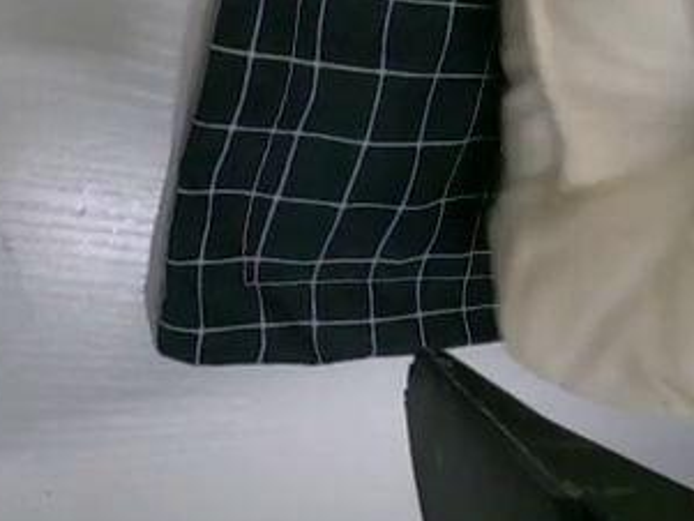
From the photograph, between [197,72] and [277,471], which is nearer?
[197,72]

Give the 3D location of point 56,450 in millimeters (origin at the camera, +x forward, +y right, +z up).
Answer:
(209, -69, -45)

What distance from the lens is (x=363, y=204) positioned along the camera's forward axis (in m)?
0.224

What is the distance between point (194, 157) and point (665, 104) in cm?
9.8

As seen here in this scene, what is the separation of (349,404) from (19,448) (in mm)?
94

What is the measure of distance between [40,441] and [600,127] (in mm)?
144

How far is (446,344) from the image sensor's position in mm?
263

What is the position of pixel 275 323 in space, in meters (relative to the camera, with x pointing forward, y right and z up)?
(0.226, -0.018, -0.016)

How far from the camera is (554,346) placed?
22.5 cm

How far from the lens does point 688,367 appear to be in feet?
0.690

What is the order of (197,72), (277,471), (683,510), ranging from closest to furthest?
(683,510)
(197,72)
(277,471)

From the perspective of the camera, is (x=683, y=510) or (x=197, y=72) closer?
(x=683, y=510)

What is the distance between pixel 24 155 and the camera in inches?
6.79

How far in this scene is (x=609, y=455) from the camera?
3.99 inches

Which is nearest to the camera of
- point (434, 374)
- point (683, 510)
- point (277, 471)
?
point (683, 510)

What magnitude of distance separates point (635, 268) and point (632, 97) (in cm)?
3.9

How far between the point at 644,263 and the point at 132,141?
0.379ft

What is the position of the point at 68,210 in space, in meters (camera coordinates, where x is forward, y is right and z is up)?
(0.183, -0.058, 0.010)

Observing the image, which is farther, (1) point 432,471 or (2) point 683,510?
(1) point 432,471

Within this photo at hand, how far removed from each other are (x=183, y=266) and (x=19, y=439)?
55 mm

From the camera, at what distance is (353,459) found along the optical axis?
270 millimetres

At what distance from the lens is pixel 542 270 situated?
222 millimetres

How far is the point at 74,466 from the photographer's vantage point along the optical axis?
0.702 feet
